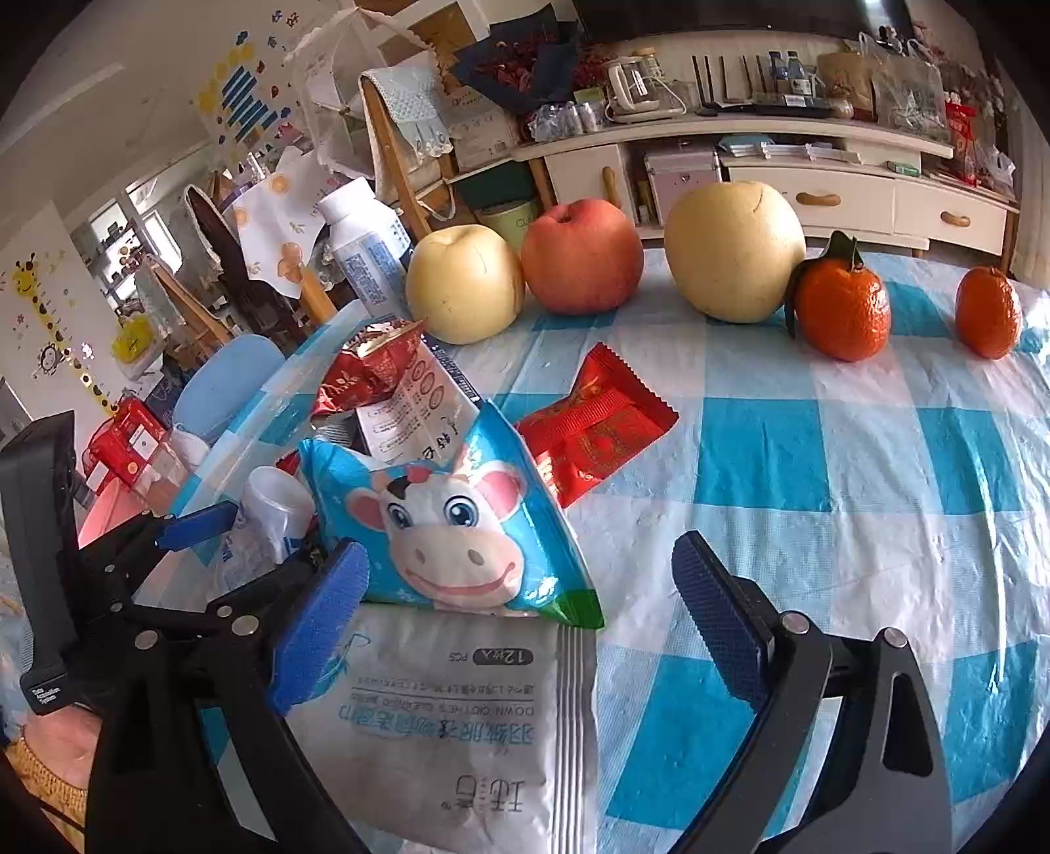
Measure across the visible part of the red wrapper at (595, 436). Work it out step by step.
Physical size ≈ 3.7 cm
Endpoints: (560, 400), (623, 464)
Size in pixels = √((623 − 560)² + (464 − 400)²) = 90 px
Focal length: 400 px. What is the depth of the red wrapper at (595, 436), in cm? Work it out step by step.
Distance = focal length × physical size ÷ size in pixels = 400 × 3.7 ÷ 90 = 16.4 cm
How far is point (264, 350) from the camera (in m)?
0.648
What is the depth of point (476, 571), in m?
0.107
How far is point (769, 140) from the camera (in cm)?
77.1
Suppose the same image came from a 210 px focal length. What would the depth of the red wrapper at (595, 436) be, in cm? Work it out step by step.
Distance = focal length × physical size ÷ size in pixels = 210 × 3.7 ÷ 90 = 8.6 cm
